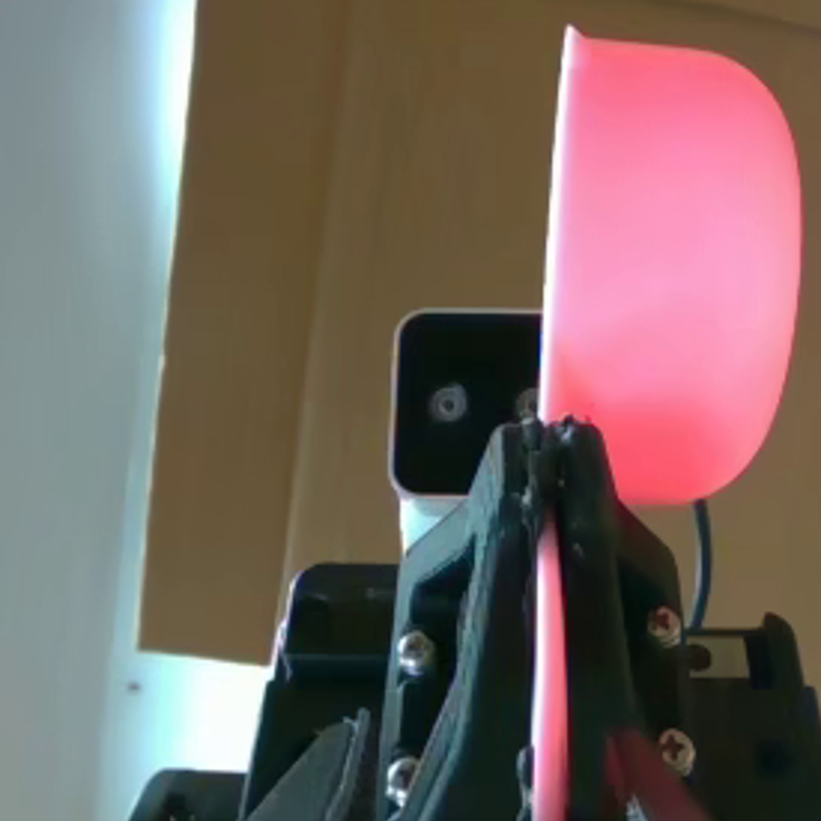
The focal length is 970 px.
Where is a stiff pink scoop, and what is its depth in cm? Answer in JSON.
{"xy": [670, 294], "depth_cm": 12.3}
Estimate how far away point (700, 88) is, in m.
0.131
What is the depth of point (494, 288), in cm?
89.4
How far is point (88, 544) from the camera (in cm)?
260.8
